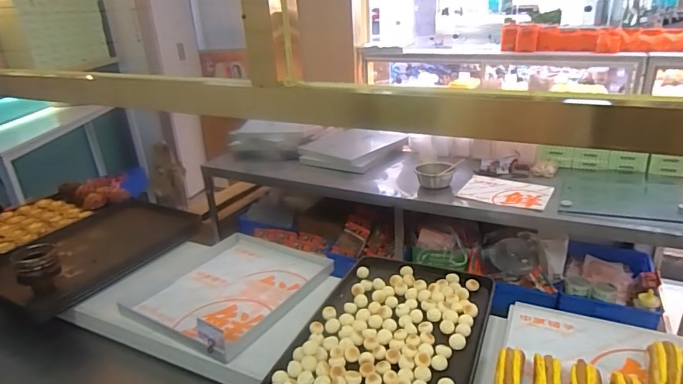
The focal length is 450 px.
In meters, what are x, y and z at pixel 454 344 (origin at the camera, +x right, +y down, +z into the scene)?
(0.257, 0.347, 1.021)

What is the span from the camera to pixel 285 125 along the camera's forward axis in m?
2.717

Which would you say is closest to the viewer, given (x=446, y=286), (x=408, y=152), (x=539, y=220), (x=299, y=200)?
(x=446, y=286)

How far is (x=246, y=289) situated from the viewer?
1298mm

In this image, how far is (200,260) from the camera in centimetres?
145.3

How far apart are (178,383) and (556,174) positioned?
6.170 feet

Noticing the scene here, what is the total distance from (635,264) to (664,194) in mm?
435

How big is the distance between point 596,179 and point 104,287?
2.172 m

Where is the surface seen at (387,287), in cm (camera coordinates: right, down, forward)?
(12.4, 25.7, 122.0)

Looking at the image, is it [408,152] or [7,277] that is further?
[408,152]

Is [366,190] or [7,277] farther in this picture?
[366,190]

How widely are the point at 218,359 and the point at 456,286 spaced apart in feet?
2.049

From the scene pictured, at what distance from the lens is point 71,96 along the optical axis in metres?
1.147

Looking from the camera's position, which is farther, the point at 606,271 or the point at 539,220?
the point at 606,271

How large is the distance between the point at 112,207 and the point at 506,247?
182.1 cm

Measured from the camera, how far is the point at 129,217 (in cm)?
169.5

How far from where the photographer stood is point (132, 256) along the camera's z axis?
141.6cm

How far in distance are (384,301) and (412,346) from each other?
0.181 meters

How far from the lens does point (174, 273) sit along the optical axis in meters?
1.385

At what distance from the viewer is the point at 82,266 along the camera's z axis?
1.411 m

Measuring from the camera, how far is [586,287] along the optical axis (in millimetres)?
1984

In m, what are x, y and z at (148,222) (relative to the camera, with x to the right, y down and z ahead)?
(-0.691, 0.111, 1.645)

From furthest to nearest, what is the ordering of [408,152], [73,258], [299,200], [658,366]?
[299,200]
[408,152]
[73,258]
[658,366]
